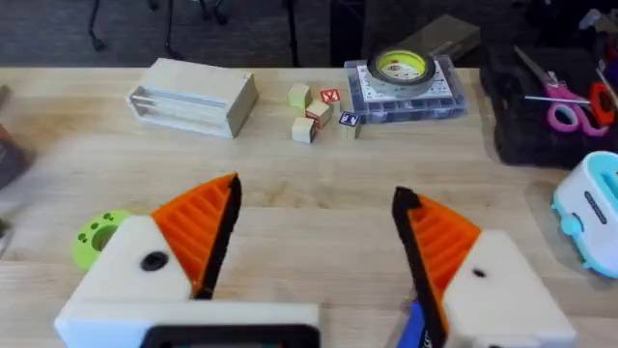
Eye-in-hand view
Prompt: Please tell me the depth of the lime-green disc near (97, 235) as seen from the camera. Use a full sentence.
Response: The lime-green disc near (97, 235) lies at roughly 47.3 centimetres from the camera.

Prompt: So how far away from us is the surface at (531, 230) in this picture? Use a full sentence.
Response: The surface at (531, 230) has a depth from the camera of 47.4 centimetres.

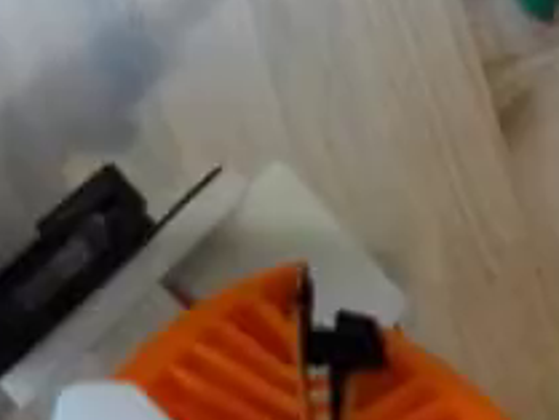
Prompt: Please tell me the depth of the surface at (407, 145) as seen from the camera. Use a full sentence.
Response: The surface at (407, 145) lies at roughly 42.4 centimetres from the camera.

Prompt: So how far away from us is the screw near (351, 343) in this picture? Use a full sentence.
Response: The screw near (351, 343) has a depth from the camera of 18.4 centimetres.

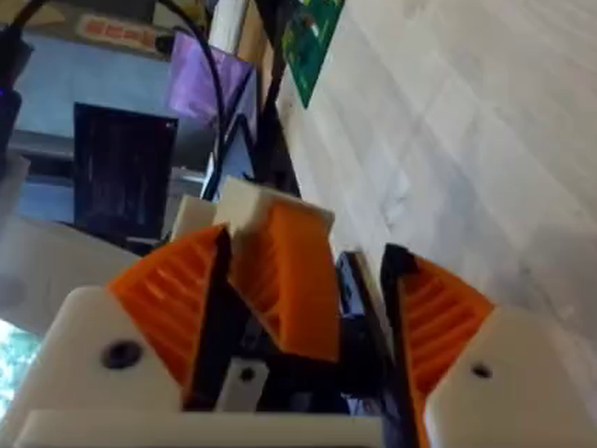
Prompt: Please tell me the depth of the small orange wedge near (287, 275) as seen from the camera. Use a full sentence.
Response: The small orange wedge near (287, 275) lies at roughly 17.7 centimetres from the camera.

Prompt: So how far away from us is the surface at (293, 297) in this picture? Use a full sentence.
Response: The surface at (293, 297) has a depth from the camera of 17.1 centimetres.

